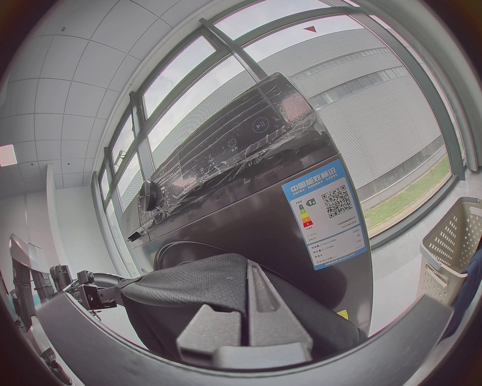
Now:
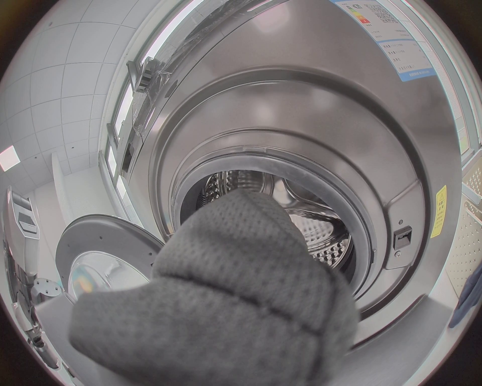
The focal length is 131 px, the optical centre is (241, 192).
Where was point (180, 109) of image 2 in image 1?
[179, 241]
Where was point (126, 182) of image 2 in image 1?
[130, 247]
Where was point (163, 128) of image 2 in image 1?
[167, 243]
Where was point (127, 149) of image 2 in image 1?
[135, 232]
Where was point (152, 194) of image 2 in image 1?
[156, 268]
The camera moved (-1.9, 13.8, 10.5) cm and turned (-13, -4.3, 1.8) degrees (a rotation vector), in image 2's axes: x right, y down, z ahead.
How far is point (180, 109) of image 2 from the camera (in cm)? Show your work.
In image 1: (179, 241)
Lens distortion: too large to triangulate
Depth ≈ 13.0 cm
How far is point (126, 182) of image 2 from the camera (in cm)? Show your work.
In image 1: (130, 247)
Lens distortion: too large to triangulate
Depth ≈ 27.9 cm
